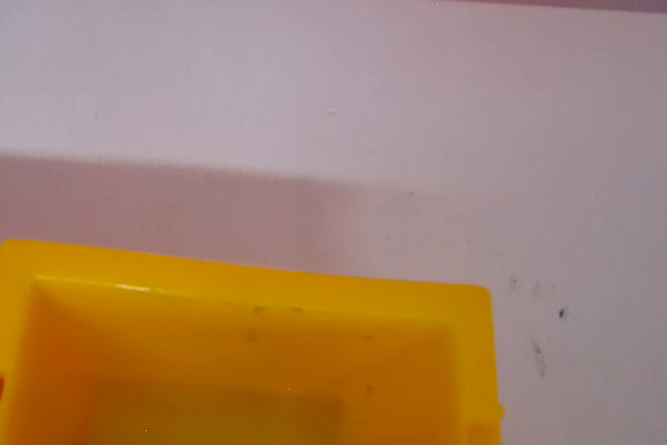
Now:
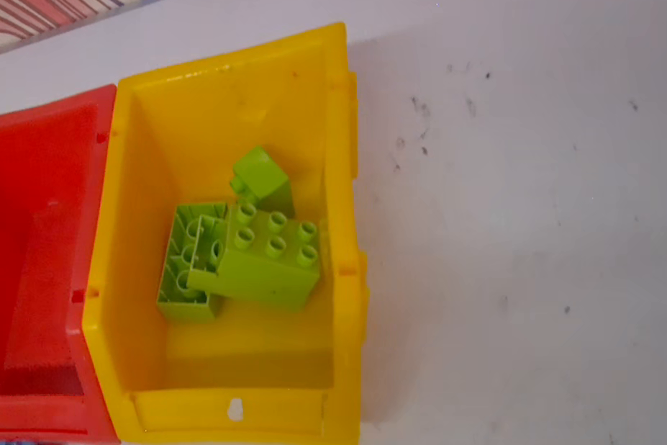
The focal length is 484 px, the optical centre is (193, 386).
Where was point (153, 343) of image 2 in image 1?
out of view
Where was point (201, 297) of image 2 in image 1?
out of view
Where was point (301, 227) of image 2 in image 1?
out of view
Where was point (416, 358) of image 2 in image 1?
out of view
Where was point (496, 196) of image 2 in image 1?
out of view
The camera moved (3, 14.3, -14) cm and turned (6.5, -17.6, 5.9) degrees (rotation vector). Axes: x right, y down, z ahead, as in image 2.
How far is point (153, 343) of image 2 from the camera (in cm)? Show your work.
Same point in image 1: out of view, so can't triangulate
Depth ≈ 27.9 cm
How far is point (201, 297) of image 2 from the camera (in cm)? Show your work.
Same point in image 1: out of view, so can't triangulate
Depth ≈ 27.9 cm
